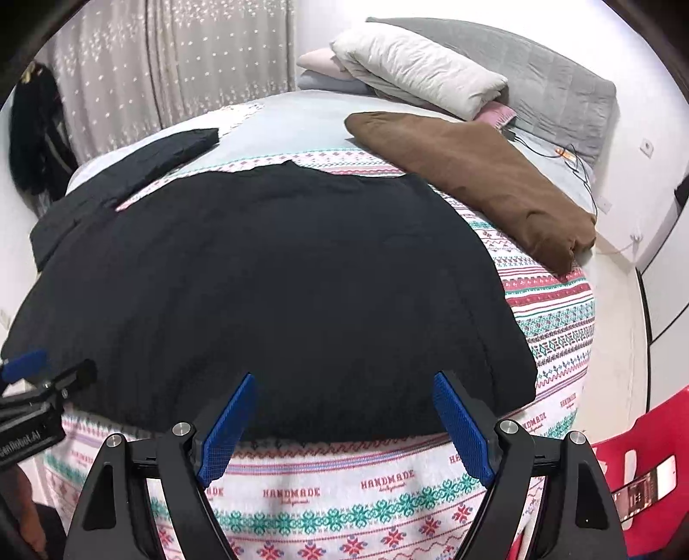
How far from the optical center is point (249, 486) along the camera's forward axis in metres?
0.15

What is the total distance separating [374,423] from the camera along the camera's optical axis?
0.556 ft

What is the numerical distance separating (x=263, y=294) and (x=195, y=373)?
3.27 inches

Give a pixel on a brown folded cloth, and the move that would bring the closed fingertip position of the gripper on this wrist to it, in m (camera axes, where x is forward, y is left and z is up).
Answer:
(474,181), offset (0.239, -0.210, 0.233)

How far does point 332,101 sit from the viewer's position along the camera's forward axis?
1023 millimetres

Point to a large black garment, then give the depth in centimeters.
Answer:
(267, 284), 21.3 centimeters

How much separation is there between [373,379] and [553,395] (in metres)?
0.20

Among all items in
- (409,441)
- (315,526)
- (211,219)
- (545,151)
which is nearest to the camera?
(315,526)

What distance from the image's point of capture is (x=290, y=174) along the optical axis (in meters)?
0.32

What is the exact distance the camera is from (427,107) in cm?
104.1

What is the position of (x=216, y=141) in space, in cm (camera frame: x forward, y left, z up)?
(58.7, 36.0, 44.8)

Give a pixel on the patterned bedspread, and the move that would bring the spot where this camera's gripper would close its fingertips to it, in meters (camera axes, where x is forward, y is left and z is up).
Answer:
(345,487), offset (0.026, 0.001, -0.094)

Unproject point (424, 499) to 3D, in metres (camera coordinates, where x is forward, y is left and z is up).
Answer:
(0.147, -0.057, -0.143)

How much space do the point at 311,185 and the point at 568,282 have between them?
395 millimetres

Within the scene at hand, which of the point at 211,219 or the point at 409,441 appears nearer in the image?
the point at 409,441

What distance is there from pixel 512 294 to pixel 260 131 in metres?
0.79

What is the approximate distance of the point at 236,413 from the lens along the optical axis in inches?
3.50

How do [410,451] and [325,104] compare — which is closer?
[410,451]

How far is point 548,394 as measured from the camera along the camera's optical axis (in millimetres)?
201

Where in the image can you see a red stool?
(641, 468)

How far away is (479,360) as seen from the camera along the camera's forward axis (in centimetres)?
18.0
